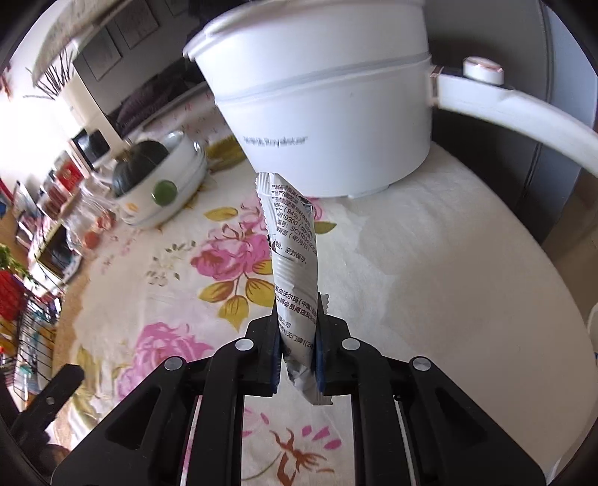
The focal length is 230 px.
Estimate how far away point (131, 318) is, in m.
0.226
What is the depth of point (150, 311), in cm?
22.1
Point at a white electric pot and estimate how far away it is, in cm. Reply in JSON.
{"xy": [321, 97], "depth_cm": 14.0}
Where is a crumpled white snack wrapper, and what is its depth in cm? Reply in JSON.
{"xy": [293, 258], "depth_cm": 8.7}
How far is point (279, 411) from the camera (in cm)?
12.8
